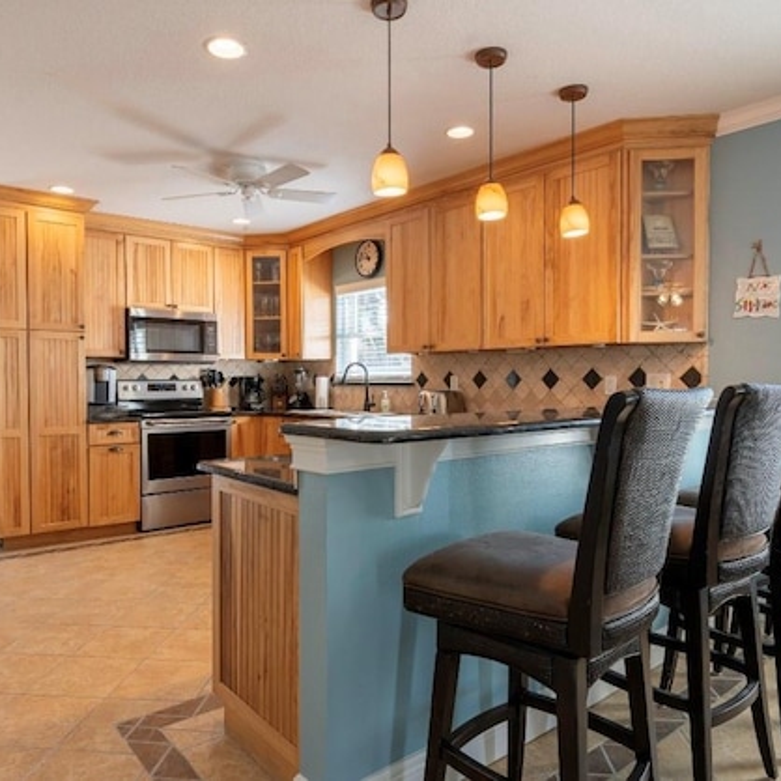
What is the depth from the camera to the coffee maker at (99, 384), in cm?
557.8
